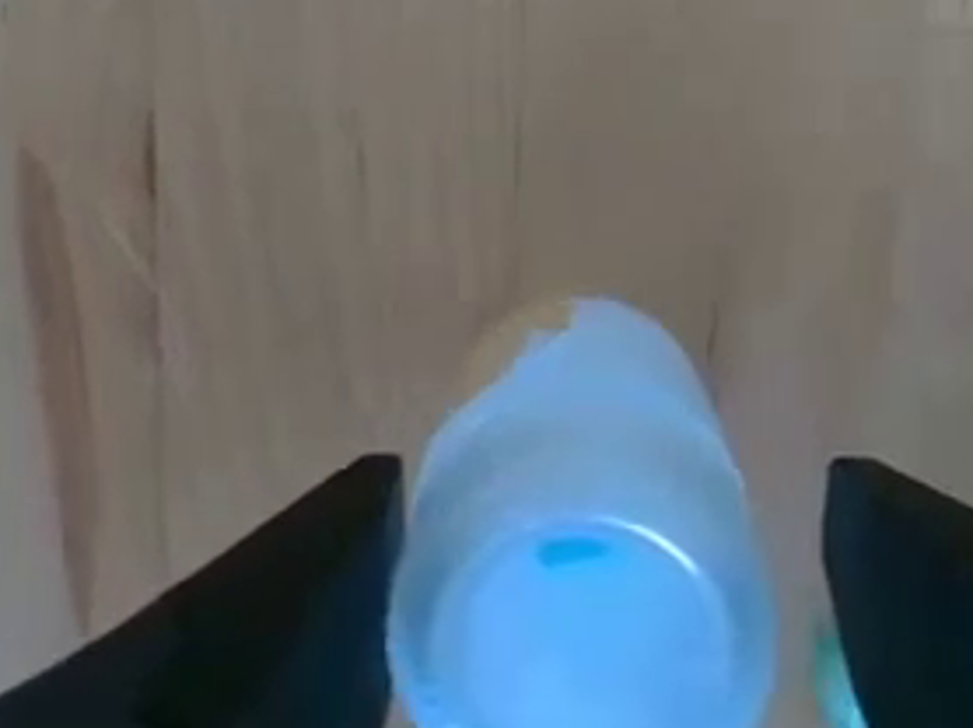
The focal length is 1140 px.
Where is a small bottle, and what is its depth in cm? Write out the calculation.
Pixel: (579, 596)
Edges: (404, 558), (761, 558)
Apparent size = 761 - 404 = 357 px
Actual size ≈ 2.9 cm
Distance = focal length * actual size / apparent size = 1140 * 2.9 / 357 = 9.3 cm
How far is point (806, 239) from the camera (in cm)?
14.3
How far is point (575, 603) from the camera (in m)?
0.090
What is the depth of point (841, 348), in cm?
14.5
